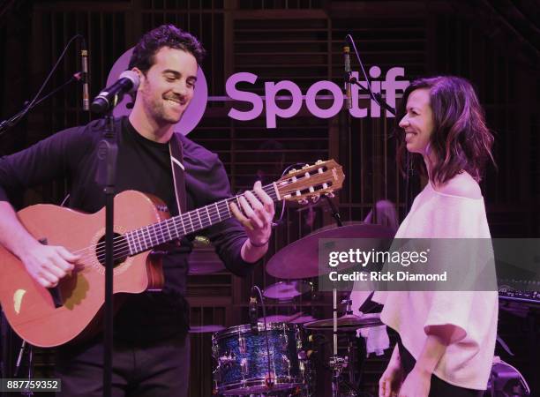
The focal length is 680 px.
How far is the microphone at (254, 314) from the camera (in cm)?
505.5
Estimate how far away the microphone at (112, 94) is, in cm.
231.1
